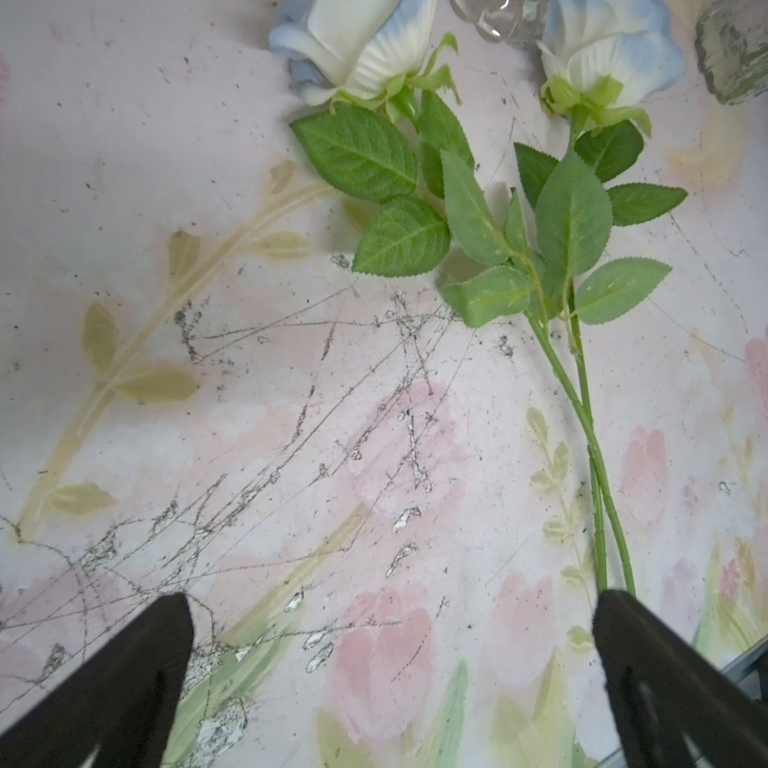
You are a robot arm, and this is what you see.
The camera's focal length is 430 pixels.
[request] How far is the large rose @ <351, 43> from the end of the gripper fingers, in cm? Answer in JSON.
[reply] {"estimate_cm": 19.3}
